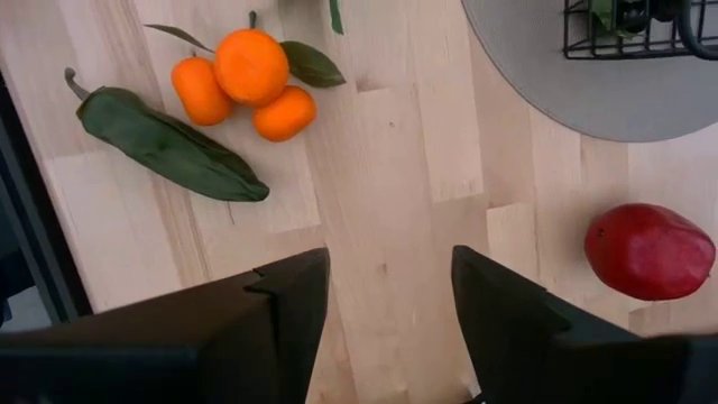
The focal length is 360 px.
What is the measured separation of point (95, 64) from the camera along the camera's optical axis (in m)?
0.248

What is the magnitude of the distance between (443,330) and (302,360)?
28.4 centimetres

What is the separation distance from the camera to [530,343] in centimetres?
6.0

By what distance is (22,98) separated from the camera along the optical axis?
0.808 feet

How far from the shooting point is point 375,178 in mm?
294

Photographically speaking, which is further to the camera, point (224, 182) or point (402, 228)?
point (402, 228)

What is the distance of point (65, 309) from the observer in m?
0.272

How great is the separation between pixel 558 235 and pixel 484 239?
7.4 centimetres

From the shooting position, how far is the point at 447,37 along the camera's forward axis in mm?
278

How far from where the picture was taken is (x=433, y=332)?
333 mm

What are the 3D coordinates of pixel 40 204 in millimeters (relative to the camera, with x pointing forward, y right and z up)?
(258, -229, -3)

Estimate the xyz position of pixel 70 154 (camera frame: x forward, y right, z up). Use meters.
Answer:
(0.258, -0.208, 0.034)

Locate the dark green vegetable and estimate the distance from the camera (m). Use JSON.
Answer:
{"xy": [163, 141], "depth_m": 0.240}

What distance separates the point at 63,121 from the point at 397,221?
0.850 ft

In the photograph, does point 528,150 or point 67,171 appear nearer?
point 67,171

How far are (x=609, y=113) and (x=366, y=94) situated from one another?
0.712 feet

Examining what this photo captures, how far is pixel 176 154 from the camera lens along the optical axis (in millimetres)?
244
